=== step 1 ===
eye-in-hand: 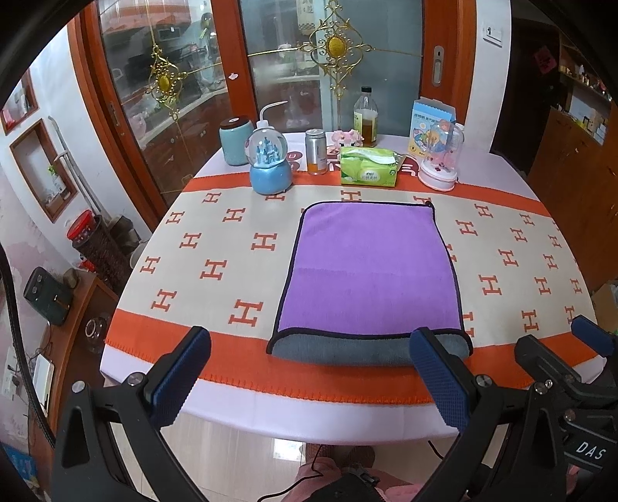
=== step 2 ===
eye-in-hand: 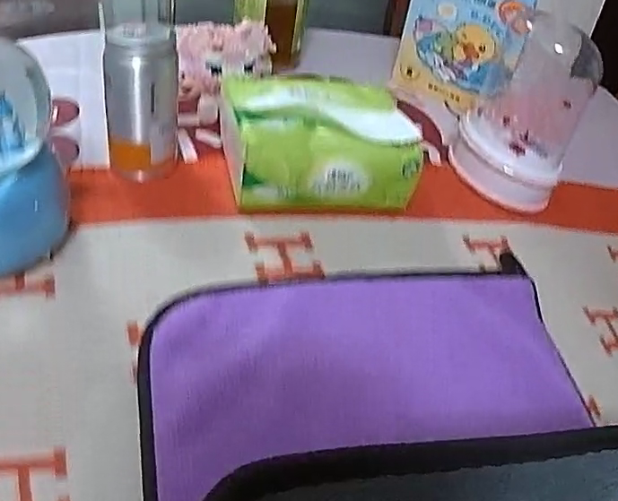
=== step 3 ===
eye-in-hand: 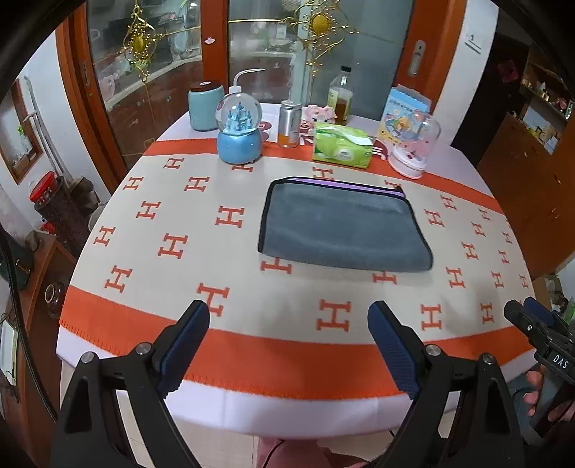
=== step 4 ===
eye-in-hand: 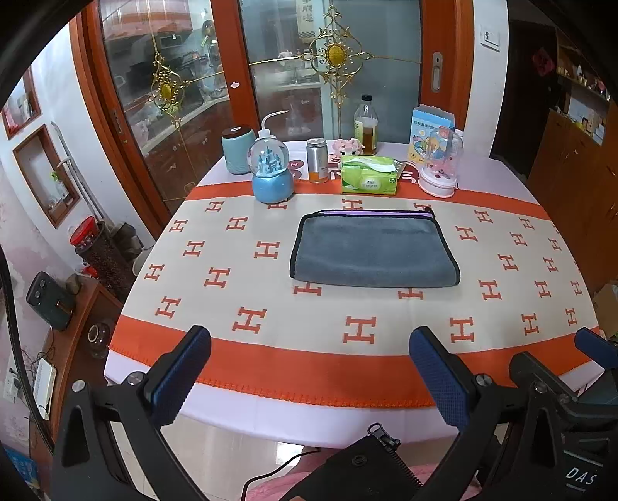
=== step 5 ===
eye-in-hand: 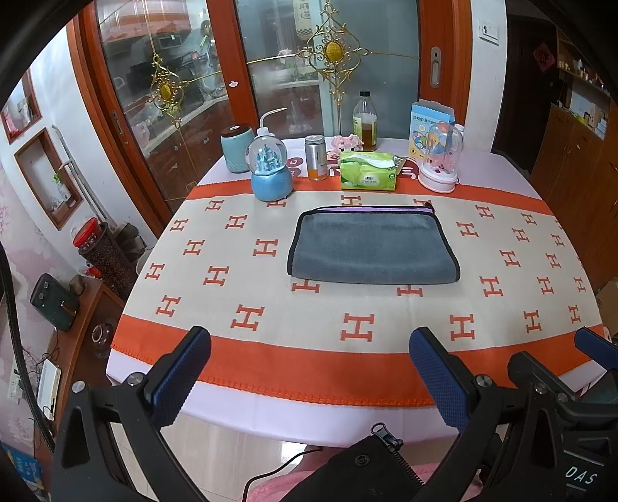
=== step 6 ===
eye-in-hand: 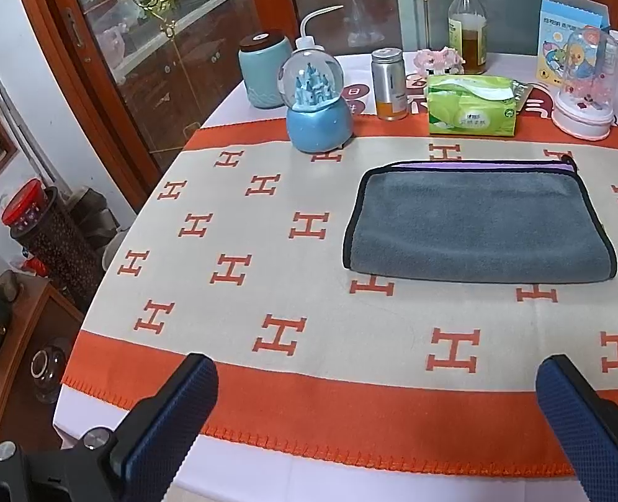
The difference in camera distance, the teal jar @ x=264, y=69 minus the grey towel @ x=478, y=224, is 245 millimeters.
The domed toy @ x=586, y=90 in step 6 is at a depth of 425 millimeters.
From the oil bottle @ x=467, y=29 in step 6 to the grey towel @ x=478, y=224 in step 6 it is 431 millimeters.
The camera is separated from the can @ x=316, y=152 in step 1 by 540 millimeters.
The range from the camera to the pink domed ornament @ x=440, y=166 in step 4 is 489 millimeters.
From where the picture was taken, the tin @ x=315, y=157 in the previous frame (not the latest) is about 549 millimeters away.
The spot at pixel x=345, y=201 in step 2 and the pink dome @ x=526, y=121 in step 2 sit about 187 millimeters from each other.
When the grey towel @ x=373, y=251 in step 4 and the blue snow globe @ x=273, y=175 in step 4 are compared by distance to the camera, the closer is the grey towel.
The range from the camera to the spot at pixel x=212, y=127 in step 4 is 853 millimeters.
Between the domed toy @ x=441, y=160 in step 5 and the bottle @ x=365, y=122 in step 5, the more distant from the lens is the bottle.
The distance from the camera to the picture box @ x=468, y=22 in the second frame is 536 millimeters.
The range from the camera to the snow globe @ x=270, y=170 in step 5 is 513 millimeters.
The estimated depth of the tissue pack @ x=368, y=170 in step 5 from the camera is 506 millimeters.
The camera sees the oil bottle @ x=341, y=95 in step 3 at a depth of 524 millimeters.
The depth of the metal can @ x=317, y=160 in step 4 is 553 millimeters.
